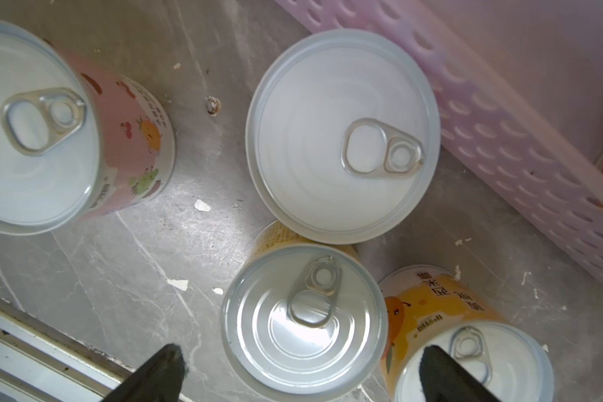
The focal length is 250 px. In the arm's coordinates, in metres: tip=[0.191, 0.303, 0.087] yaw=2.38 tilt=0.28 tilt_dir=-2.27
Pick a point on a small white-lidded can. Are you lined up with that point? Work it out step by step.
Small white-lidded can: pixel (302, 317)
Spot straight below the gripper: (299, 322)
Offset right in the picture ≈ 0.002 m
Offset up in the picture ≈ 0.002 m
Picture right, in the arm's axes = (cos(yaw), sin(yaw)) = (cos(2.38), sin(2.38)) = (-0.724, 0.690)
Picture up, in the arm's axes = (-sin(yaw), cos(yaw)) = (-0.690, -0.724)
Move = offset right · picture right + offset up · picture up = 0.002 · (-0.724, 0.690) + 0.002 · (-0.690, -0.724) = (-0.003, 0.000) m
Target = tip + move = (0.191, 0.303) + (-0.003, 0.000) = (0.188, 0.303) m
Length of the move = √((-0.003)² + 0.000²) = 0.003 m
Lined up (within 0.02 m)? 0.003 < 0.02, so yes
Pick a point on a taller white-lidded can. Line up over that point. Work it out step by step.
Taller white-lidded can: pixel (343, 120)
Spot straight below the gripper: (299, 322)
Offset right in the picture ≈ 0.016 m
Offset up in the picture ≈ 0.083 m
Picture right, in the arm's axes = (cos(yaw), sin(yaw)) = (cos(2.38), sin(2.38)) = (-0.724, 0.690)
Picture up, in the arm's axes = (-sin(yaw), cos(yaw)) = (-0.690, -0.724)
Move = offset right · picture right + offset up · picture up = 0.016 · (-0.724, 0.690) + 0.083 · (-0.690, -0.724) = (-0.069, -0.049) m
Target = tip + move = (0.191, 0.303) + (-0.069, -0.049) = (0.122, 0.254) m
Length of the move = √((-0.069)² + (-0.049)²) = 0.085 m
Lined up before moving (within 0.02 m)? 0.085 ≥ 0.02, so no
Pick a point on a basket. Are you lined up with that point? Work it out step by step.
Basket: pixel (497, 135)
Spot straight below the gripper: (299, 322)
Offset right in the picture ≈ 0.072 m
Offset up in the picture ≈ 0.077 m
Picture right, in the arm's axes = (cos(yaw), sin(yaw)) = (cos(2.38), sin(2.38)) = (-0.724, 0.690)
Picture up, in the arm's axes = (-sin(yaw), cos(yaw)) = (-0.690, -0.724)
Move = offset right · picture right + offset up · picture up = 0.072 · (-0.724, 0.690) + 0.077 · (-0.690, -0.724) = (-0.105, -0.006) m
Target = tip + move = (0.191, 0.303) + (-0.105, -0.006) = (0.086, 0.297) m
Length of the move = √((-0.105)² + (-0.006)²) = 0.105 m
Lined up (within 0.02 m)? 0.105 ≥ 0.02, so no
